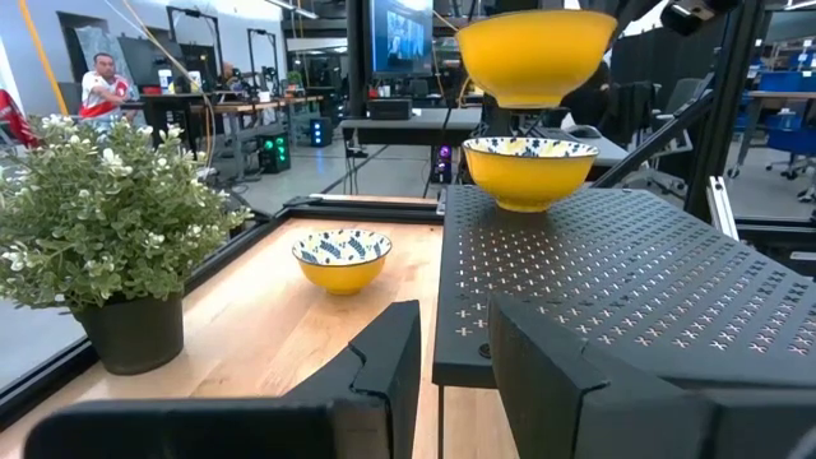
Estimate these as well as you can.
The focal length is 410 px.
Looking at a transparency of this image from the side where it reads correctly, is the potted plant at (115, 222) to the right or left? Left.
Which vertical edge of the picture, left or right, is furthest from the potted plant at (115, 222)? Right.
